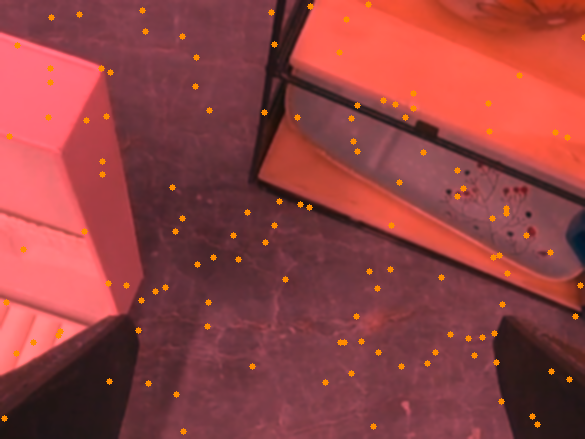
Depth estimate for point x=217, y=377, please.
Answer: approximately 0.389 metres
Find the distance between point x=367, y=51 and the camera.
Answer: approximately 0.263 metres
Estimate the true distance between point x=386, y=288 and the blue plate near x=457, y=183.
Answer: approximately 0.081 metres
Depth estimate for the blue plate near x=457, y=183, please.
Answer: approximately 0.405 metres
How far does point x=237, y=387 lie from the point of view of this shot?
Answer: approximately 0.389 metres
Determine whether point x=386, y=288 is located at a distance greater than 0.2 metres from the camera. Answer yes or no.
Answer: yes
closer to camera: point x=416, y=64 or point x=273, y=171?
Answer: point x=416, y=64
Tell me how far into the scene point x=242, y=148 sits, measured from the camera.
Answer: approximately 0.423 metres
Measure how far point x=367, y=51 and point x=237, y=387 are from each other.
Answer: approximately 0.221 metres
